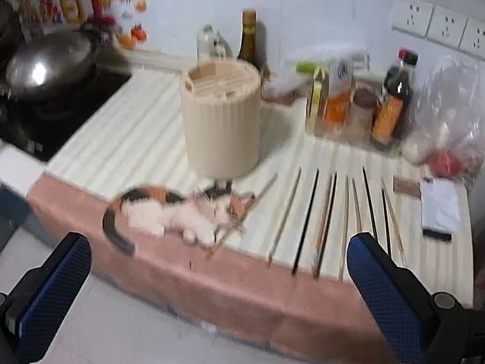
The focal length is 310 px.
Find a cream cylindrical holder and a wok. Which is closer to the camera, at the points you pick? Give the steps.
Cream cylindrical holder: at (219, 91), depth ~ 51.6 cm
Wok: at (50, 65), depth ~ 72.4 cm
Depths: 51.6 < 72.4
Closer: cream cylindrical holder
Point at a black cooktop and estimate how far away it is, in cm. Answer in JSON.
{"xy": [38, 130], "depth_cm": 77.0}
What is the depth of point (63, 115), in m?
0.80
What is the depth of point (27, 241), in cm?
134.4
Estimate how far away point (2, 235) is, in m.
1.28
